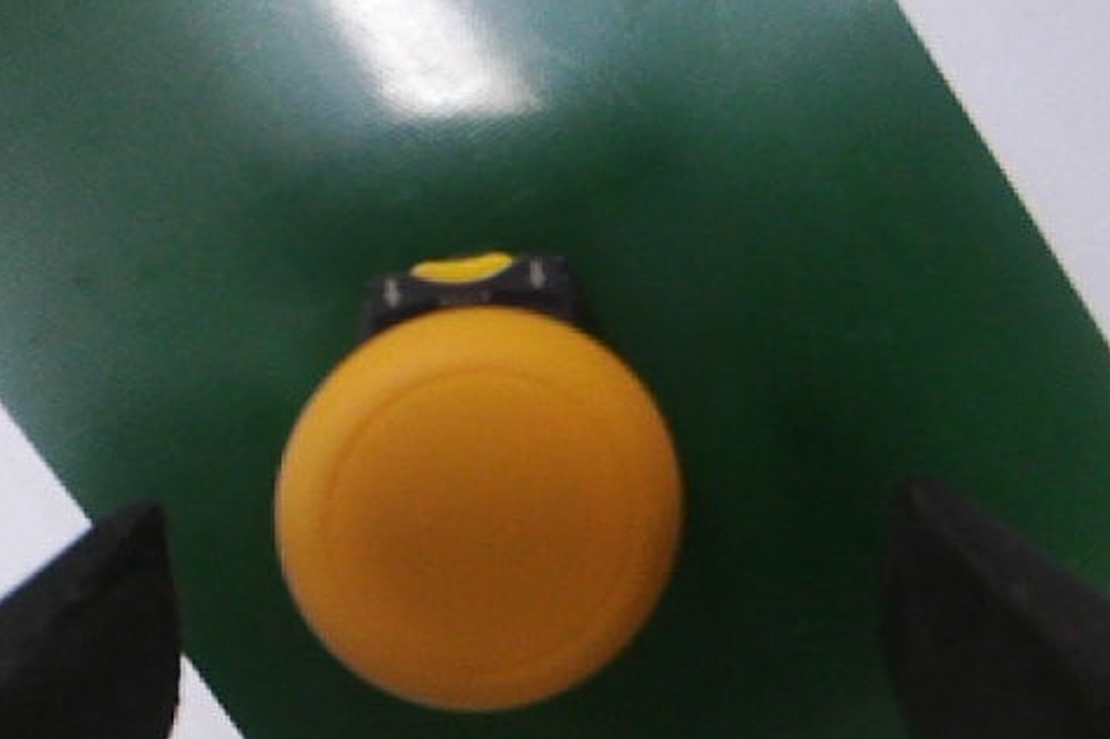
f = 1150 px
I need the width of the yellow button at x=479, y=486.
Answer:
0.044 meters
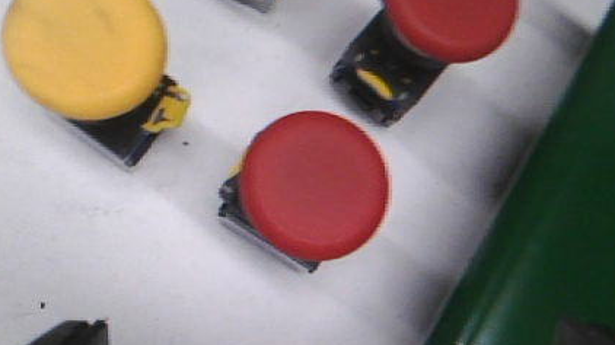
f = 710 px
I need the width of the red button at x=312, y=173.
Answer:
0.038 meters
